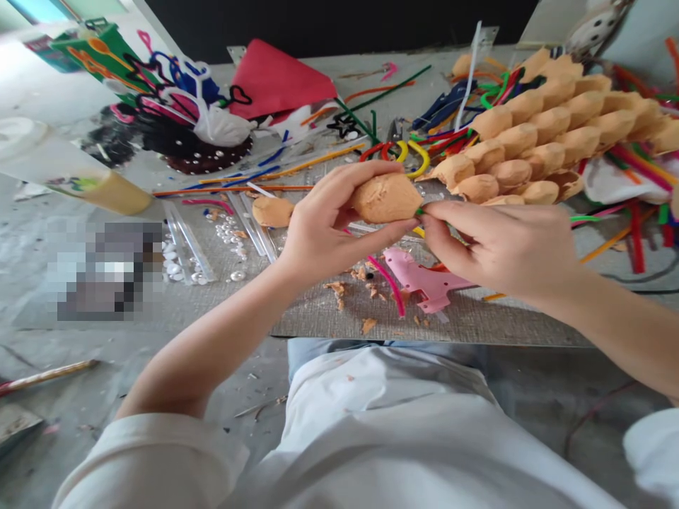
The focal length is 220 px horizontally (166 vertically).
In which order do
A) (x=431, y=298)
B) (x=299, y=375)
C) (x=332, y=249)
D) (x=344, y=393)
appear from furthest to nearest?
(x=299, y=375) → (x=344, y=393) → (x=431, y=298) → (x=332, y=249)

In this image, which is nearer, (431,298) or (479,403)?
(431,298)

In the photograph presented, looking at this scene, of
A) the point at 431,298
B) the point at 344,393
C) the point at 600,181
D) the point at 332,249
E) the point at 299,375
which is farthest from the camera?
the point at 299,375

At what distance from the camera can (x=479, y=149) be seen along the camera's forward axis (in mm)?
281

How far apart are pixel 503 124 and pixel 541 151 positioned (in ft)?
0.266

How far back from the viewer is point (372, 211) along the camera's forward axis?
155 mm

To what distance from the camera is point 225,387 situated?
1069mm

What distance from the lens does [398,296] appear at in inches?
9.26

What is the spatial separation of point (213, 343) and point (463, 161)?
1.248ft

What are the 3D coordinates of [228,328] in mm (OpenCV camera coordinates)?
(-95, 85, 203)

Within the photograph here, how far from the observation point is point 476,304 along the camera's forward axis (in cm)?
23.6

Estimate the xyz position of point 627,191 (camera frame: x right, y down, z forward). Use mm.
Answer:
(351, -102, 240)

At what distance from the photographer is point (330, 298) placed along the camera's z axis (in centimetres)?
26.8

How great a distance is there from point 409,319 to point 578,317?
0.455 feet

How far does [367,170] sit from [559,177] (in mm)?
314

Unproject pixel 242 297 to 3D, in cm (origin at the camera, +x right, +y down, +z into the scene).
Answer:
(-8.5, 5.0, 20.6)

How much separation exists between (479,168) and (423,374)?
0.435 meters

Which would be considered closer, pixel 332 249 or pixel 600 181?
pixel 332 249

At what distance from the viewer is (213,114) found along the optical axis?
1.186 ft

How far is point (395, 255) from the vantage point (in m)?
0.254

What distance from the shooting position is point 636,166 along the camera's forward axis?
25.5 cm

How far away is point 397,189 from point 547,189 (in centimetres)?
23.0
